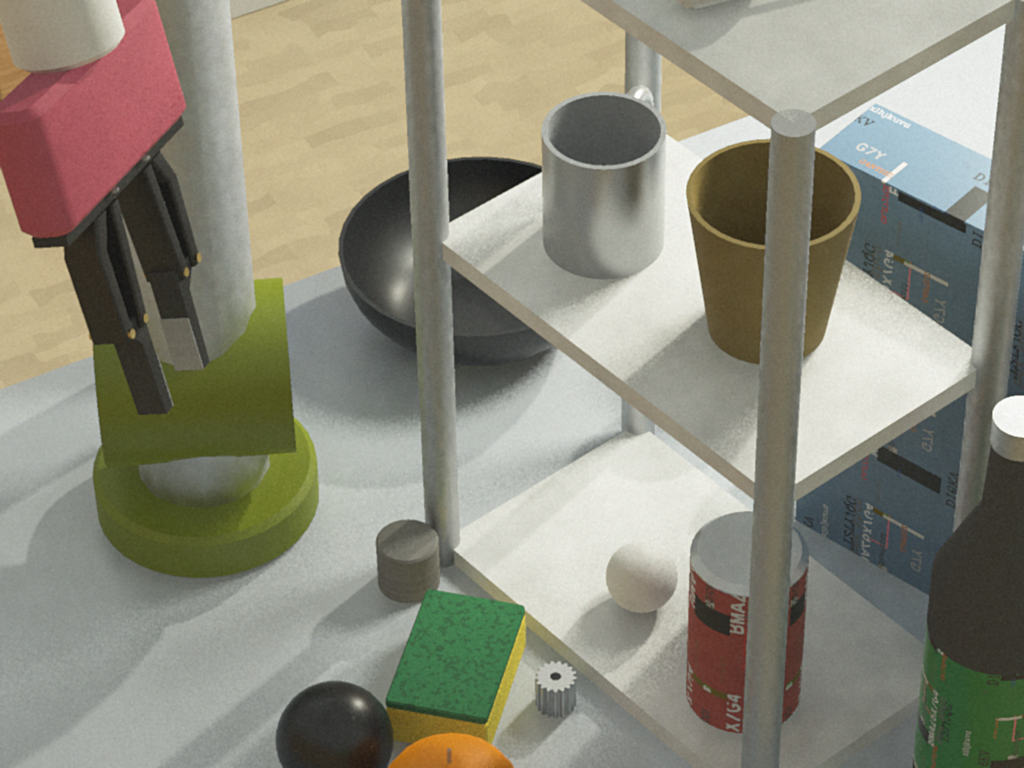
Measure the straight-line distance from pixel (465, 610) to the ball at pixel (641, 576). Straight line: 0.1 metres.
What's the camera depth reading for the ball at pixel (641, 576)? Approximately 2.0 metres.
Tell me the distance from the viewpoint to the mug at pixel (604, 183). Roughly 1.8 metres.
please estimate depth for the cup at pixel (741, 216) Somewhere near 1.8 metres.
is the cylinder at pixel (407, 560) closer than 1 metre to the camera
(Y/N) N.
what depth is pixel (465, 610) at I'd estimate 2.0 metres.
Tell me the distance from the camera to pixel (731, 655). It's about 1.9 metres away.
Tell me the distance from the camera to pixel (538, 219). The depth is 1.9 metres.
